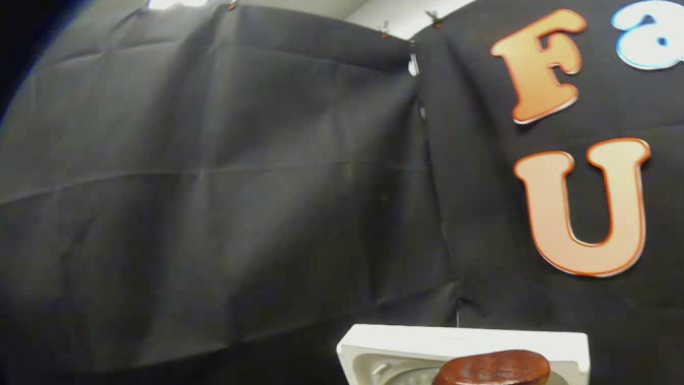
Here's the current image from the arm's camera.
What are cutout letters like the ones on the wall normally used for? They are normally used to spell out words on a display or bulletin board.
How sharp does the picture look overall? It looks somewhat soft and grainy, without much fine detail.
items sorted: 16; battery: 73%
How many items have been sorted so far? 16 items
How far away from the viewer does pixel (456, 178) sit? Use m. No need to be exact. 0.92
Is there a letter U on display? Yes, there is.
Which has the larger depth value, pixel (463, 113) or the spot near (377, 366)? pixel (463, 113)
